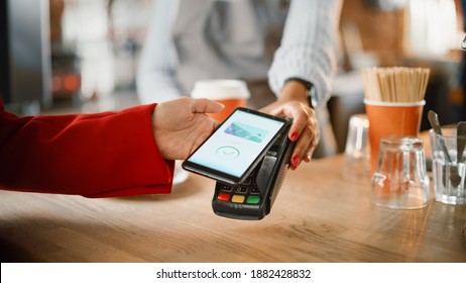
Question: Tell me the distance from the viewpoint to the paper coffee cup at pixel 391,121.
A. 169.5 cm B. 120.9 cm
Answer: B. 120.9 cm

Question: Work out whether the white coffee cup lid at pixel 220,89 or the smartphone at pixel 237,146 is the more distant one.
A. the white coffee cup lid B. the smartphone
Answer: A. the white coffee cup lid

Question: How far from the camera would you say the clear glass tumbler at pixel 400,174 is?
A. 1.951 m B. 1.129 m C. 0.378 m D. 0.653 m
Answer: B. 1.129 m

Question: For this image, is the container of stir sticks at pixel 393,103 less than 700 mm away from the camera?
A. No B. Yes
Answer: A. No

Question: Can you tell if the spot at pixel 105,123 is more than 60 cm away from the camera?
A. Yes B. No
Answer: A. Yes

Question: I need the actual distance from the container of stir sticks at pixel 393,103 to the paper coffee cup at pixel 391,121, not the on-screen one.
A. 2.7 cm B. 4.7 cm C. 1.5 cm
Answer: A. 2.7 cm

